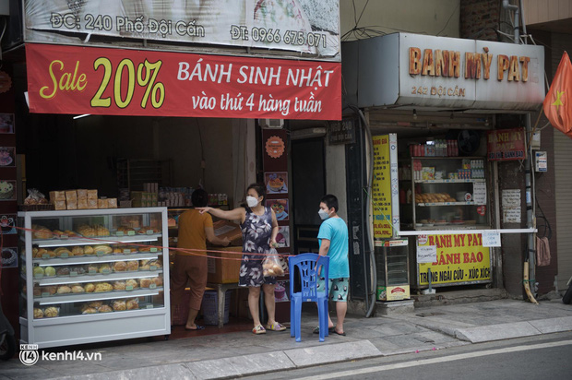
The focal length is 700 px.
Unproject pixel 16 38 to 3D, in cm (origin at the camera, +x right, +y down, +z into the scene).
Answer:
(-284, -159, 738)

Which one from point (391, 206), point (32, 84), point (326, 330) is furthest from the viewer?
point (391, 206)

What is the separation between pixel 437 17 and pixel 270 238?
5640 mm

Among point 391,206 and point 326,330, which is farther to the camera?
point 391,206

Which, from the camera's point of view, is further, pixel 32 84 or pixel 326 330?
pixel 326 330

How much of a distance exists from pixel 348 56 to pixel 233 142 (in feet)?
7.14

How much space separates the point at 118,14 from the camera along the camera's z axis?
25.4ft

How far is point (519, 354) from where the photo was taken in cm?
798

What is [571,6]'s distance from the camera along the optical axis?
11.3m

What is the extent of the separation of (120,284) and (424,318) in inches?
173

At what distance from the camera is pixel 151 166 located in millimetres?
12367

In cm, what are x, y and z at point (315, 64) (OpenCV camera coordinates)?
(39, -163, 909)

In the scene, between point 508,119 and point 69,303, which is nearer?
point 69,303

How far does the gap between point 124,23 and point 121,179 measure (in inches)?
225

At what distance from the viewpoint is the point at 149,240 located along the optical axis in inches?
345

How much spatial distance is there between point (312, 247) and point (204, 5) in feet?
15.7

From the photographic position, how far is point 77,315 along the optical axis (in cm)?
819

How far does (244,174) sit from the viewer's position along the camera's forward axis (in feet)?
33.6

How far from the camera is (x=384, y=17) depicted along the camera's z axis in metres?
11.7

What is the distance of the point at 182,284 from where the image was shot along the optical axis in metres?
9.62

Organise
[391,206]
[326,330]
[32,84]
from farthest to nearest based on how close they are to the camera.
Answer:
[391,206] > [326,330] > [32,84]

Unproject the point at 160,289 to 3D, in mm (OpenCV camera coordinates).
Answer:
(-1581, 1245, 8812)

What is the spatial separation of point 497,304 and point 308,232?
3.28 meters
